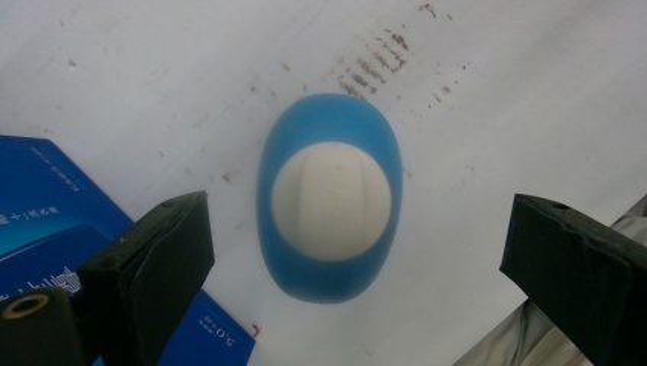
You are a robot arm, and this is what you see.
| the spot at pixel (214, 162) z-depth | 27.4 centimeters. |
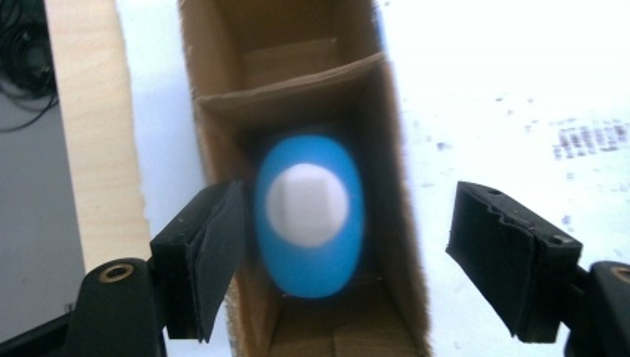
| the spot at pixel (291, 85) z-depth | 15.5 centimeters. |
